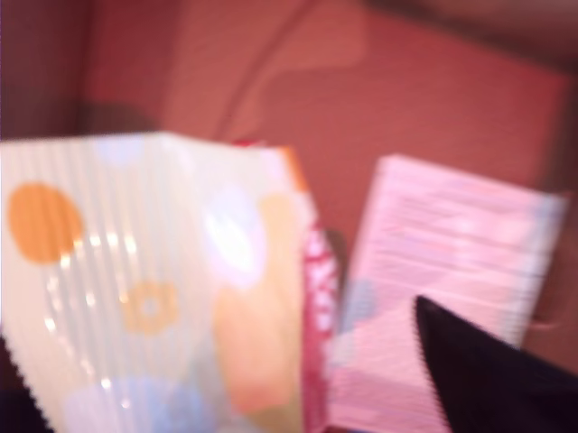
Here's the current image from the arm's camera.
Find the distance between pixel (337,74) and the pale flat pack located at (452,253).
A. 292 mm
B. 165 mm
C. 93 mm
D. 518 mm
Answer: C.
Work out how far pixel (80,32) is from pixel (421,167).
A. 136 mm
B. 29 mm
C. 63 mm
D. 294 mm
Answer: A.
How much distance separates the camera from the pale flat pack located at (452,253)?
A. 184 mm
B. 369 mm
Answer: A.
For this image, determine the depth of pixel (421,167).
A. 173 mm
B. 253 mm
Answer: A.
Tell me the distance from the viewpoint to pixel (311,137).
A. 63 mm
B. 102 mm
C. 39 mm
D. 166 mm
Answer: D.
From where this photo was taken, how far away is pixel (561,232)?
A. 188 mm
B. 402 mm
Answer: A.
